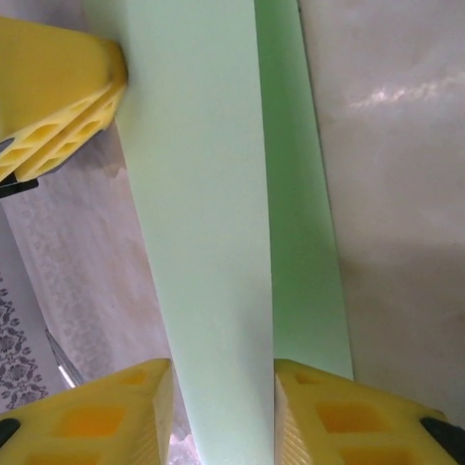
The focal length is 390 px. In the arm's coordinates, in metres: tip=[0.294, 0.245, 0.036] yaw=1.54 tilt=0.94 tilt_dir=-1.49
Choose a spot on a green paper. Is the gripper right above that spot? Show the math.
Green paper: at (310, 318)
Where the gripper would land: (284, 338)
Gap right in the image: about 0.006 m
Gap up in the image: about 0.010 m
Image right, in the arm's axes = (cos(yaw), sin(yaw)) = (cos(1.54), sin(1.54)) = (0.031, 1.000)
Image up, in the arm's axes = (-sin(yaw), cos(yaw)) = (-1.000, 0.031)
Move = gap right * image right + gap up * image up = 0.006 * (0.031, 1.000) + 0.010 * (-1.000, 0.031) = (-0.010, 0.006) m
Goal = tip + move = (0.294, 0.245) + (-0.010, 0.006) = (0.284, 0.251) m
Distance to move = sqrt((-0.010)^2 + 0.006^2) = 0.012 m
Lined up (within 0.02 m)? 0.012 < 0.02, so yes
